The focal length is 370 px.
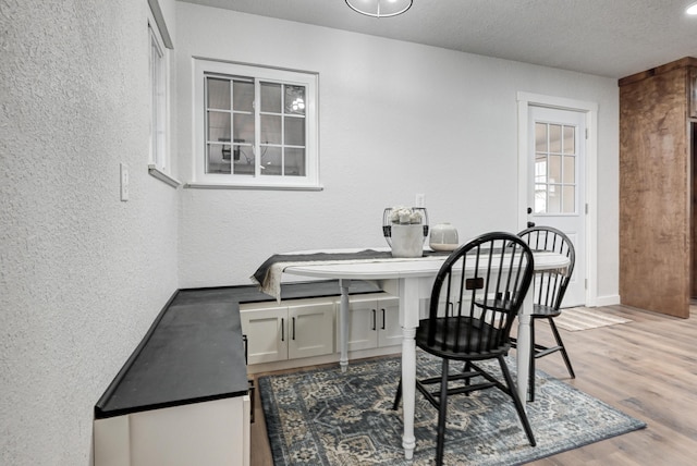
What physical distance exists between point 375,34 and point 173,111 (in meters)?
1.76

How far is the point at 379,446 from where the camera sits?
1589mm

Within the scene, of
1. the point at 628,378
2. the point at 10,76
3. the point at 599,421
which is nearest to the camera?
the point at 10,76

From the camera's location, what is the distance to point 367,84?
3137mm

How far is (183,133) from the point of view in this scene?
2.69m

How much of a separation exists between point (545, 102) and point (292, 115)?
103 inches

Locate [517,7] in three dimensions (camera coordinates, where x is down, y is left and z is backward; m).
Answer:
(-1.68, -1.26, -2.73)

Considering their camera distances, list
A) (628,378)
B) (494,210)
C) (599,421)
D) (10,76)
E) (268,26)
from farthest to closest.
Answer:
(494,210)
(268,26)
(628,378)
(599,421)
(10,76)

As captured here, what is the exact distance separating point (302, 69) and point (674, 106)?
368 centimetres

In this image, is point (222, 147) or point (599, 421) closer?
point (599, 421)

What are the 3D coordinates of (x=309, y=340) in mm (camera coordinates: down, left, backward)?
(722, 260, -2471)

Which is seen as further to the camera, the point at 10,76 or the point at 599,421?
the point at 599,421

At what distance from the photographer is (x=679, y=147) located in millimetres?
3617

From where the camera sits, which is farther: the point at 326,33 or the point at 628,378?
the point at 326,33

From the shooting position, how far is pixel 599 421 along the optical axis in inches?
69.4

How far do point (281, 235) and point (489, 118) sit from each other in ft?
7.58

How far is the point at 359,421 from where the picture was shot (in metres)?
1.78

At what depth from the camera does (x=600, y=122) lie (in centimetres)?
408

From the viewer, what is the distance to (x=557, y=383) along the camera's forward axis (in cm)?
218

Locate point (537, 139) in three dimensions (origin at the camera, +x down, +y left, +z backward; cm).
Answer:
(-97, -197, -383)

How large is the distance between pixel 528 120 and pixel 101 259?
12.8 feet

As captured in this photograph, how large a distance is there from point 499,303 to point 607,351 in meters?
1.17

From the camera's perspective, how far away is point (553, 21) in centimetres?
293
